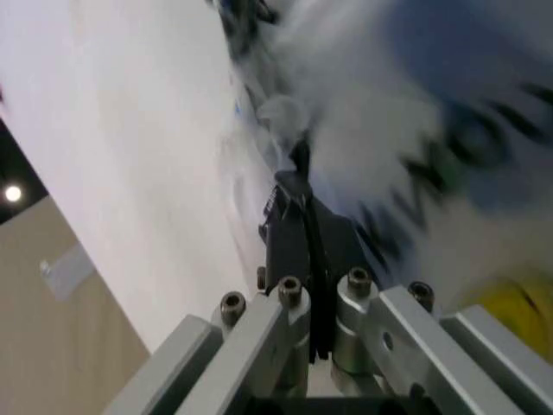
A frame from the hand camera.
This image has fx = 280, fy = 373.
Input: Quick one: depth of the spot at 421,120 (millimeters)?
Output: Approximately 128 mm.
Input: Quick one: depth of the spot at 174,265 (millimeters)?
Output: Approximately 337 mm.
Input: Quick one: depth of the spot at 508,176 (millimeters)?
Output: Approximately 114 mm.
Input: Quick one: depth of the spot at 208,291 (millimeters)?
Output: Approximately 307 mm.
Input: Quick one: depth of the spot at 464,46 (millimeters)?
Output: Approximately 111 mm.
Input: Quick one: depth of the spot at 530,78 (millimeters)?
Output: Approximately 102 mm.
